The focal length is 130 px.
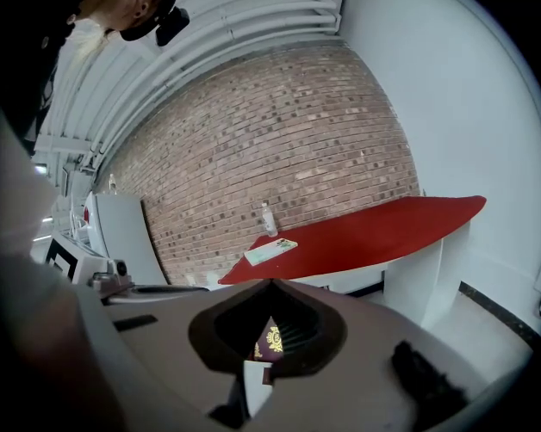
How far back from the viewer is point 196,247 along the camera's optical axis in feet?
3.60

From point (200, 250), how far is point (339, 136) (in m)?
1.50

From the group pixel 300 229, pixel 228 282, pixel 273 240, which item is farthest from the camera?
pixel 300 229

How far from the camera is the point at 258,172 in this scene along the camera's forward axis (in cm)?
92.3

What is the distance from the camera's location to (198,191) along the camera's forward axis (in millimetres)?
1019

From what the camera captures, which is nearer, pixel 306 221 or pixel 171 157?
pixel 306 221

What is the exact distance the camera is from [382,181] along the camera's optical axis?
786 mm

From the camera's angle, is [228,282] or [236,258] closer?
[228,282]

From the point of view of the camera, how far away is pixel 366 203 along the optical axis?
83.1cm

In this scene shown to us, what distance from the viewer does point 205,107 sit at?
0.91 m

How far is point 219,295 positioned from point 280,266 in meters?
0.36

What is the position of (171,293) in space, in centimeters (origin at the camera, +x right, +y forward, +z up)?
(-9.7, 9.8, -7.7)

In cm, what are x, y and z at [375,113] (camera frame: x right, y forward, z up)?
(85.2, 70.8, 84.2)

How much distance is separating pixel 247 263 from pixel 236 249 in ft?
1.88

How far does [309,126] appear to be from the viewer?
82.0cm

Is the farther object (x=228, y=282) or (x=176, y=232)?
(x=176, y=232)

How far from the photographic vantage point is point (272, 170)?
90.7cm

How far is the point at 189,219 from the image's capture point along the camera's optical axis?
1069 millimetres

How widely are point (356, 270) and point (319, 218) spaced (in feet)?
2.14

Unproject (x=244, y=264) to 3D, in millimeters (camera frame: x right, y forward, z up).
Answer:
(-106, 497, -196)

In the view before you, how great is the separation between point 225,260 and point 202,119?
4.219 feet

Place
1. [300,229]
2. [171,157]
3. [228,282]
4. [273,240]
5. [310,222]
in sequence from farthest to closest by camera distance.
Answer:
[171,157], [310,222], [300,229], [273,240], [228,282]

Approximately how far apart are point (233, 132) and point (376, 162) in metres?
1.13
